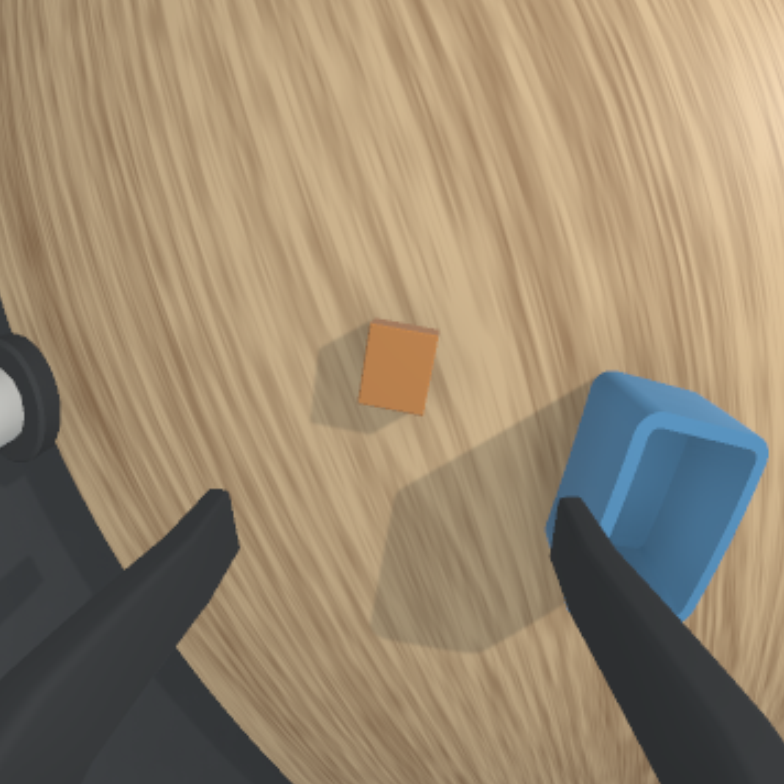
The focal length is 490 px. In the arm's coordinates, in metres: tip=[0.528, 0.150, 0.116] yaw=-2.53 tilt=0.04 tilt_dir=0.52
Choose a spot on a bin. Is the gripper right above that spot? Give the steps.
Bin: at (670, 481)
Spot straight below the gripper: (416, 412)
Offset right in the picture: about 0.145 m
Offset up in the picture: about -0.042 m
Picture right, in the arm's axes = (cos(yaw), sin(yaw)) = (cos(-2.53), sin(-2.53)) = (-0.819, -0.574)
Picture up, in the arm's axes = (-sin(yaw), cos(yaw)) = (0.574, -0.819)
Move = offset right * picture right + offset up * picture up = 0.145 * (-0.819, -0.574) + (-0.042) * (0.574, -0.819) = (-0.143, -0.049) m
Goal = tip + move = (0.528, 0.150) + (-0.143, -0.049) = (0.385, 0.101) m
Distance to move = sqrt((-0.143)^2 + (-0.049)^2) = 0.151 m
Lined up (within 0.02 m)? 0.151 >= 0.02, so no
